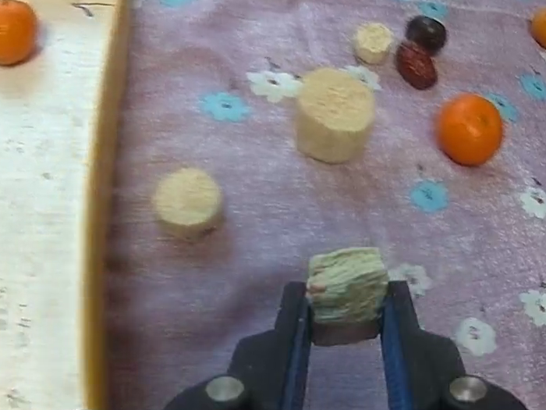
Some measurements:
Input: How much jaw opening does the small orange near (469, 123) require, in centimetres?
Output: The width of the small orange near (469, 123) is 3.5 cm.
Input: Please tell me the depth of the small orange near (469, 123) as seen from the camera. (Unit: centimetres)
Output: From the viewpoint of this photo, the small orange near (469, 123) is 22.6 cm away.
